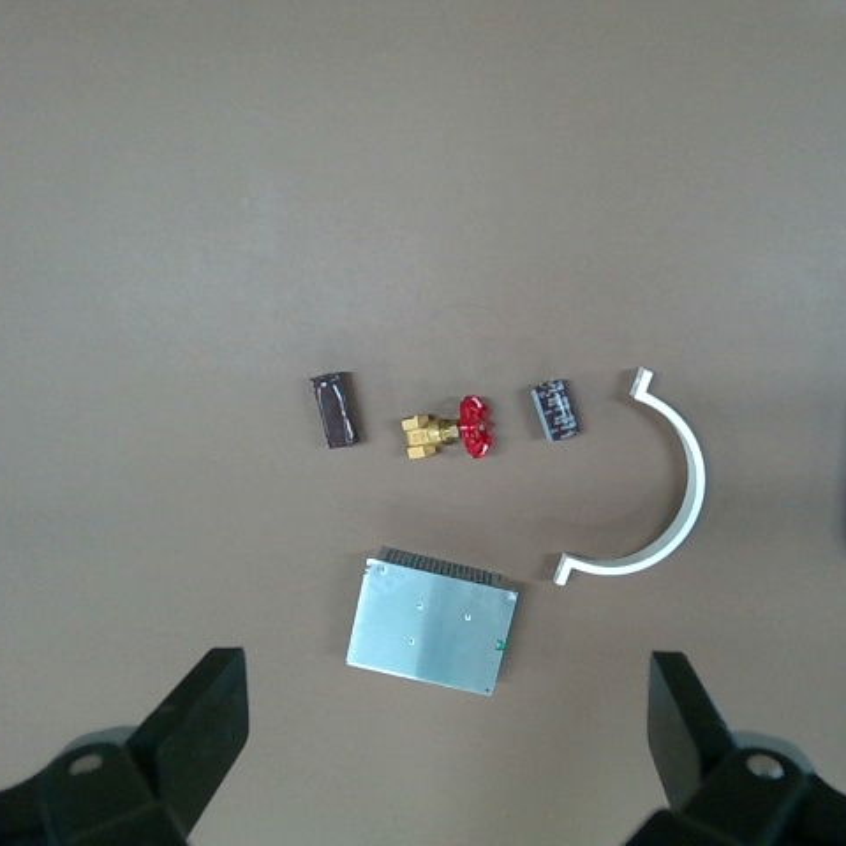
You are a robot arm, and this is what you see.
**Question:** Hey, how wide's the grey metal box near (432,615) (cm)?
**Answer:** 13.0cm

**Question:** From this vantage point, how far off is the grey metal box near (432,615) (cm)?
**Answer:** 57.8cm

